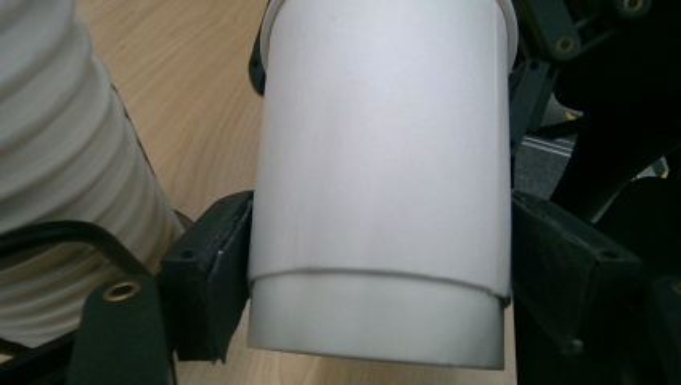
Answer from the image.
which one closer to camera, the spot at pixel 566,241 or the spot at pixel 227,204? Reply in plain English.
Should be the spot at pixel 566,241.

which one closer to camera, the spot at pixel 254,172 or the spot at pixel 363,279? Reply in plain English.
Should be the spot at pixel 363,279.

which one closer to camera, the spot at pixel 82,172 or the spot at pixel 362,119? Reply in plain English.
Should be the spot at pixel 362,119.

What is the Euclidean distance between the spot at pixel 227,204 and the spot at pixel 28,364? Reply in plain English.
Just about 1.8 inches.

